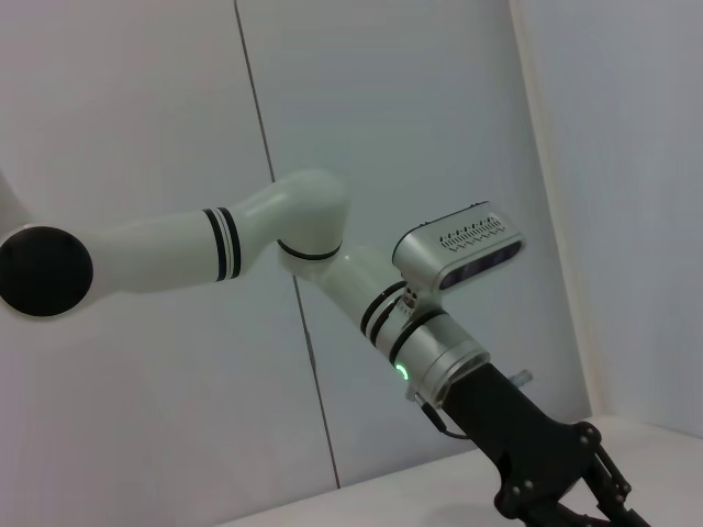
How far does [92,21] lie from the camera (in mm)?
734

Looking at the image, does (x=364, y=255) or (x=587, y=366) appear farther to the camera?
(x=587, y=366)

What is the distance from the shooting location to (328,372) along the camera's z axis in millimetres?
838

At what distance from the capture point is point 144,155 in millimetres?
757

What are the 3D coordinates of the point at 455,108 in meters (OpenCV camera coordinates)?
(0.124, -0.203, 0.860)

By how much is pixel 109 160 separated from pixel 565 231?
573 mm

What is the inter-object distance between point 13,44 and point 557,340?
0.758m

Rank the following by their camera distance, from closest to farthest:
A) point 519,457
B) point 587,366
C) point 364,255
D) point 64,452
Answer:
point 519,457 < point 364,255 < point 64,452 < point 587,366

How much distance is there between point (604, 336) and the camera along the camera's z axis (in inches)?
34.82

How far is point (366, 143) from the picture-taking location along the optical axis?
83.0cm

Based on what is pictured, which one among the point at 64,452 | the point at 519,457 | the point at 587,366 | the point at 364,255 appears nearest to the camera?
the point at 519,457

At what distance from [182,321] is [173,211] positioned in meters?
0.129

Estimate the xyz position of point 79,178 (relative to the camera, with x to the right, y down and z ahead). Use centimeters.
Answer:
(-30.8, -9.6, 74.0)

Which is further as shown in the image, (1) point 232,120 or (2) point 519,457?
(1) point 232,120

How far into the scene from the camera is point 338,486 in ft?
2.779

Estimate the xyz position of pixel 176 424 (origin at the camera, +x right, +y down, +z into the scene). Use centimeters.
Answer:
(-21.5, 18.7, 78.7)

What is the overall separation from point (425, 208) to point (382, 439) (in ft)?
1.004

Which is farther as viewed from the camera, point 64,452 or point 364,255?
point 64,452

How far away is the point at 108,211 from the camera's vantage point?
0.750 m

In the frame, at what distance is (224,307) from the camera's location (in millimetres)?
794

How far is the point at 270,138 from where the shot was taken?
796 millimetres

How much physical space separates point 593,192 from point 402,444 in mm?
401

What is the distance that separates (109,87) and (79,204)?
0.134 metres
